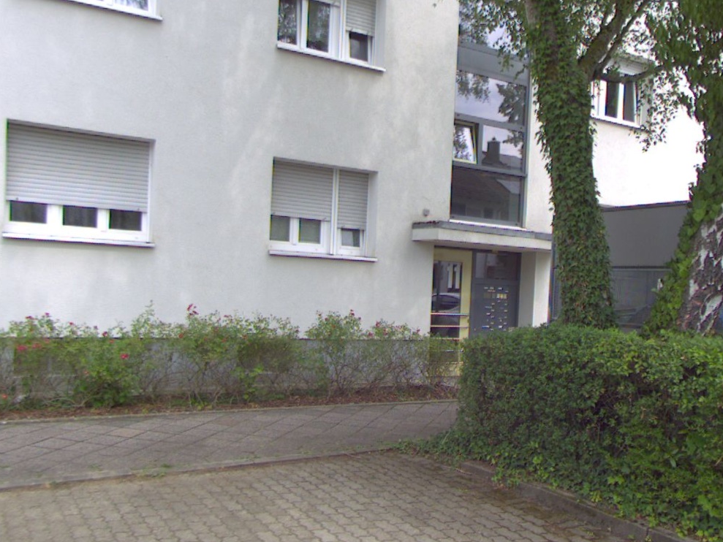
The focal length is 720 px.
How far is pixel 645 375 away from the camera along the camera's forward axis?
4716 millimetres

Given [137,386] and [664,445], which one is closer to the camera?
[664,445]

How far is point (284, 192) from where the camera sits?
10.7 meters

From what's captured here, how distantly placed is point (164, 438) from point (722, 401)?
4806 millimetres

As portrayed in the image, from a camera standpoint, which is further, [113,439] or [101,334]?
[101,334]

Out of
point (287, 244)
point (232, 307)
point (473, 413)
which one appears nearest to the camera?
point (473, 413)

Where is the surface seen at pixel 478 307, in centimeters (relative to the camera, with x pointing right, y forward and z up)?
(206, 1262, -62)

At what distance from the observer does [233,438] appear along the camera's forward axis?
681 cm

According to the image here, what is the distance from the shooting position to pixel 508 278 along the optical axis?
1318cm

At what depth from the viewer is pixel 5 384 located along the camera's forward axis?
25.7 ft

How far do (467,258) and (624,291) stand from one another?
5.72 m

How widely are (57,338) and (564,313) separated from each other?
565cm

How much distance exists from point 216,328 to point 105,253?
1.80 meters

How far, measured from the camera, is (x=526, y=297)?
12.8 m

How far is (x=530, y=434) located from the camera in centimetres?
569

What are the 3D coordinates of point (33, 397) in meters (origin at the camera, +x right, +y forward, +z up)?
(-3.81, 8.38, -1.42)

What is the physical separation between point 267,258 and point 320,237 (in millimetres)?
1089

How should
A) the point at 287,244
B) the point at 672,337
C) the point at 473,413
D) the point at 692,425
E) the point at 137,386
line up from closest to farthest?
the point at 692,425
the point at 672,337
the point at 473,413
the point at 137,386
the point at 287,244

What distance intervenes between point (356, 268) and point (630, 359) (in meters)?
6.49

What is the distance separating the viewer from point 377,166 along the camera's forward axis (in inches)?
439

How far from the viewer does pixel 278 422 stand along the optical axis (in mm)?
7670

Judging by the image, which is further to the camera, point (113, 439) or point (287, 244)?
point (287, 244)

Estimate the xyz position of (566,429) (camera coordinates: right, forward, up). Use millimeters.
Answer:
(1599, 5541, -1190)
